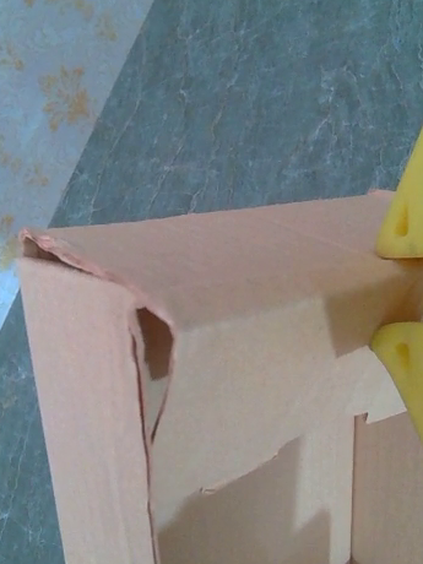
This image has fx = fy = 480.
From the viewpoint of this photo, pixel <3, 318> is 0.435 m away.
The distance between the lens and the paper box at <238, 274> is 0.077 m.
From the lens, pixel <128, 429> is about 0.076 m away.
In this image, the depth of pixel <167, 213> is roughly 0.368 m.
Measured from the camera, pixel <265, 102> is 0.348 m away.
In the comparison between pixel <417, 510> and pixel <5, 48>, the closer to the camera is pixel <417, 510>.
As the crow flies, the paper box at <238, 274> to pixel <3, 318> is 0.409 m.
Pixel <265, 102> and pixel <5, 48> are 0.203 m apart.
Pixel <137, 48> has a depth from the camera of 0.442 m.
